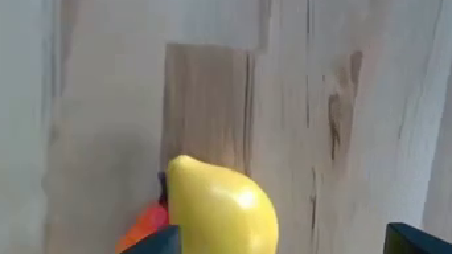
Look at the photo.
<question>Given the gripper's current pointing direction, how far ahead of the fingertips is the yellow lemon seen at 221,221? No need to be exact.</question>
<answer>5 centimetres</answer>
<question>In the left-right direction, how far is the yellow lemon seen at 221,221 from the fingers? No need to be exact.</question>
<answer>left 2 centimetres</answer>
